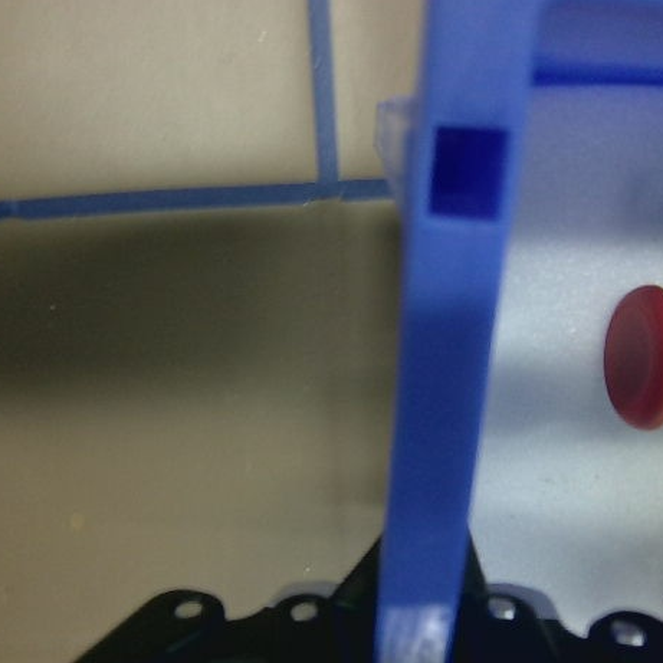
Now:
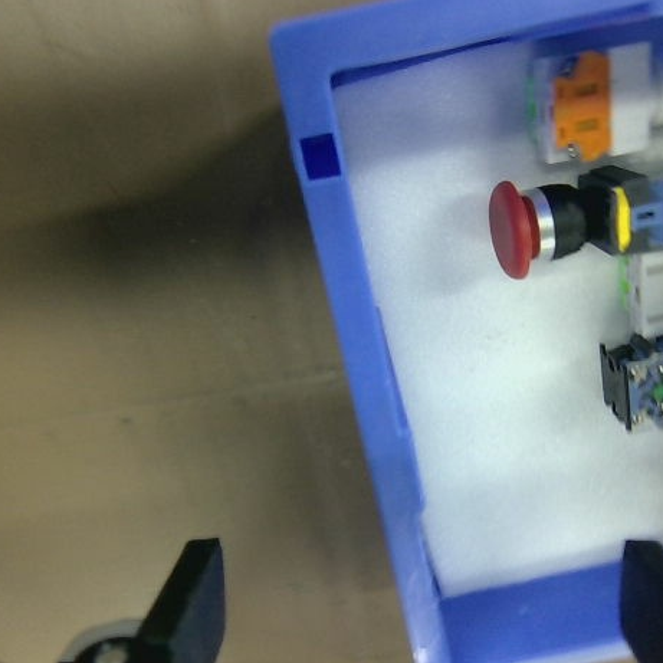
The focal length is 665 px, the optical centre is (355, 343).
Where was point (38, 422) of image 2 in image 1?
hidden
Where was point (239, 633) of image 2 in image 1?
out of view
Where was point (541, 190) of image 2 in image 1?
moved
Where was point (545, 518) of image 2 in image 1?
out of view
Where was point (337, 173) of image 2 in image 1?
moved
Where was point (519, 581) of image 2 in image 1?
out of view
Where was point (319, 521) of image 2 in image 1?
out of view
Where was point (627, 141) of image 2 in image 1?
out of view
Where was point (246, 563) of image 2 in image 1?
out of view
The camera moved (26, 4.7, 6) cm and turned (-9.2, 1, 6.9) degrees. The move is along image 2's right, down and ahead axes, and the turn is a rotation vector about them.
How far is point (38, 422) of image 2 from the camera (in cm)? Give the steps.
Same point in image 1: hidden, so can't triangulate
Estimated depth ≈ 33.3 cm
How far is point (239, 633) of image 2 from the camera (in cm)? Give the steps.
Same point in image 1: out of view, so can't triangulate
Estimated depth ≈ 38.7 cm
